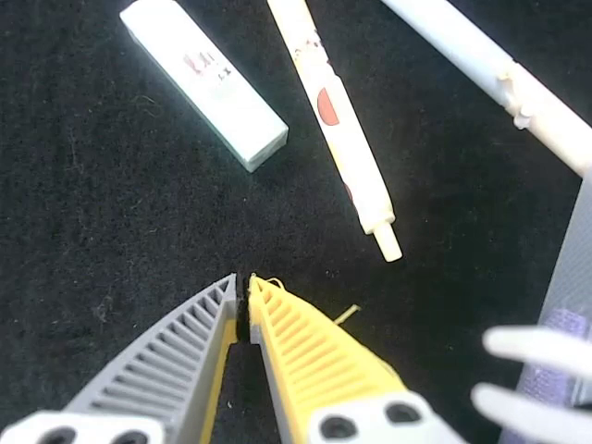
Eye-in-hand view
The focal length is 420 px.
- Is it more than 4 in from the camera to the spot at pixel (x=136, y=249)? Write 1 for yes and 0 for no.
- 1
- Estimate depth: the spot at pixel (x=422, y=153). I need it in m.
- 0.158 m.
